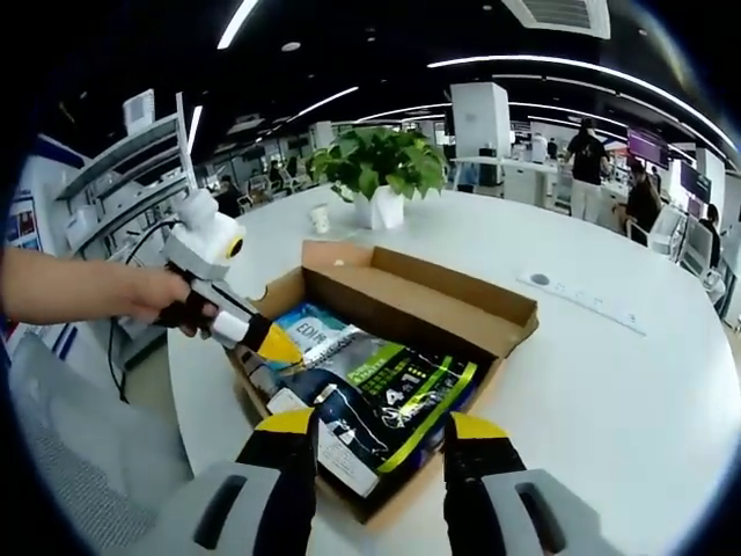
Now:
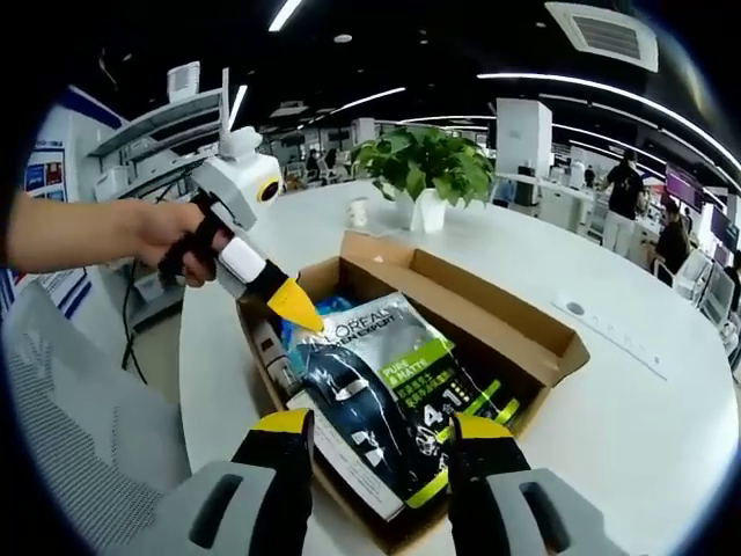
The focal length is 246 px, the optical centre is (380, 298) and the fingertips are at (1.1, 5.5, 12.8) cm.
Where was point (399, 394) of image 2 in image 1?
[363, 388]
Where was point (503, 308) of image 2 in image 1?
[462, 290]
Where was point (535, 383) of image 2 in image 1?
[489, 356]
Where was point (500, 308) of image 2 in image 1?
[460, 290]
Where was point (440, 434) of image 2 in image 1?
[403, 409]
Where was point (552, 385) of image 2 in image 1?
[505, 355]
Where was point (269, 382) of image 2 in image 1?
[252, 391]
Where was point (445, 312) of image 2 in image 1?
[404, 304]
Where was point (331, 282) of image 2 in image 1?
[298, 290]
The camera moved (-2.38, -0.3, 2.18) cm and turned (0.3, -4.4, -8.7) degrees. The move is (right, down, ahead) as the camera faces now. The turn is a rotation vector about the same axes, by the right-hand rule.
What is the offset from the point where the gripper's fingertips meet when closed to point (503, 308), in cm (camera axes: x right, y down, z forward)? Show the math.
Match in image 1: (462, 290)
Lens distortion: too large to triangulate
Depth by eye ~ 30.6 cm
Right of the camera ~ 16.8 cm
Down from the camera ~ 1.4 cm
From the fingertips = (right, down, depth) - fingertips = (16.8, 1.4, 30.6) - (1.1, 5.5, 12.8) = (15.7, -4.1, 17.8) cm
Is that point where the fingertips would close? no
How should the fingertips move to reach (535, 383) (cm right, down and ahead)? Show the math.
Match in image 1: (489, 356)
Lens distortion: too large to triangulate
Depth by eye ~ 14.7 cm
Right of the camera ~ 11.5 cm
Down from the camera ~ 6.3 cm
From the fingertips = (right, down, depth) - fingertips = (11.5, 6.3, 14.7) - (1.1, 5.5, 12.8) = (10.4, 0.8, 1.9) cm
Is that point where the fingertips would close? no
